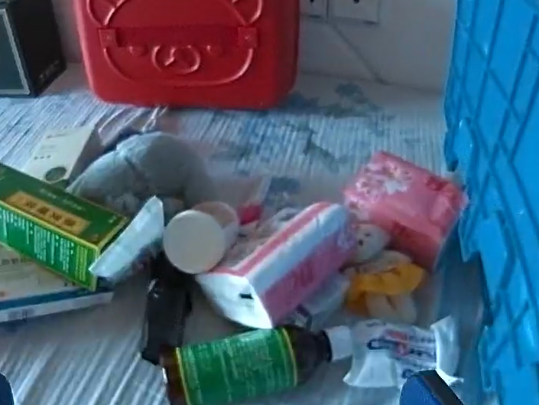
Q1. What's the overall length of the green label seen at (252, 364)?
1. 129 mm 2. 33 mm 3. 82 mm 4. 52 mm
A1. 3

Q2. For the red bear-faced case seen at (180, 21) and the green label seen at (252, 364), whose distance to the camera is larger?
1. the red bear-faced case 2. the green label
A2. 1

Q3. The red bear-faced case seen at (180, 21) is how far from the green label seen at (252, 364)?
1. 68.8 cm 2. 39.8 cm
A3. 2

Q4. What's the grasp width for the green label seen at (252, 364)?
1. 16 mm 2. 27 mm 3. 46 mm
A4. 3

